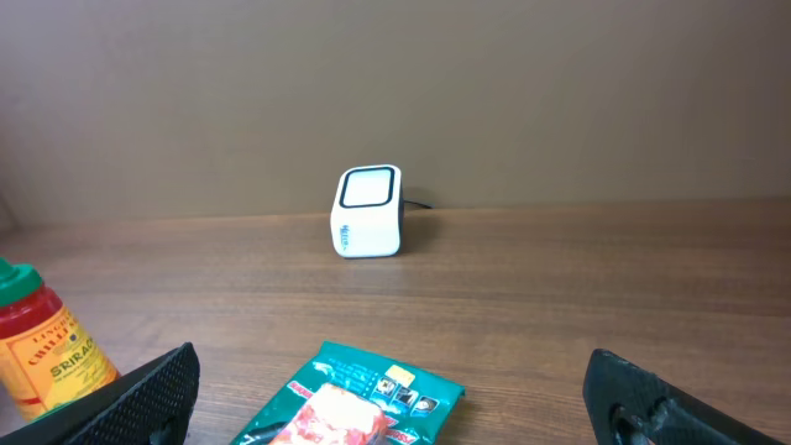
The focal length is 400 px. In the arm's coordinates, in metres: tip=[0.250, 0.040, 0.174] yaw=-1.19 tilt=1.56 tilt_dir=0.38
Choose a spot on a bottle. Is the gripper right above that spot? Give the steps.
Bottle: pixel (56, 368)
Going straight down, the gripper lands: below the picture
Offset right in the picture ≈ -0.245 m
Offset up in the picture ≈ 0.129 m
Picture right, in the arm's axes = (cos(yaw), sin(yaw)) = (cos(-1.19), sin(-1.19)) = (0.372, -0.928)
Picture up, in the arm's axes = (-sin(yaw), cos(yaw)) = (0.928, 0.372)
Move = offset right × picture right + offset up × picture up = -0.245 × (0.372, -0.928) + 0.129 × (0.928, 0.372) = (0.029, 0.275) m
Target = tip + move = (0.250, 0.040) + (0.029, 0.275) = (0.279, 0.315) m
Distance to move = √(0.029² + 0.275²) = 0.277 m
Lined up (within 0.02 m)? 0.277 ≥ 0.02, so no
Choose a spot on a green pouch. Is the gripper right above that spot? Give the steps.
Green pouch: pixel (413, 394)
Going straight down, the gripper lands: below the picture
Offset right in the picture ≈ -0.007 m
Offset up in the picture ≈ 0.141 m
Picture right, in the arm's axes = (cos(yaw), sin(yaw)) = (cos(-1.19), sin(-1.19)) = (0.372, -0.928)
Picture up, in the arm's axes = (-sin(yaw), cos(yaw)) = (0.928, 0.372)
Move = offset right × picture right + offset up × picture up = -0.007 × (0.372, -0.928) + 0.141 × (0.928, 0.372) = (0.128, 0.059) m
Target = tip + move = (0.250, 0.040) + (0.128, 0.059) = (0.378, 0.099) m
Distance to move = √(0.128² + 0.059²) = 0.141 m
Lined up (within 0.02 m)? 0.141 ≥ 0.02, so no
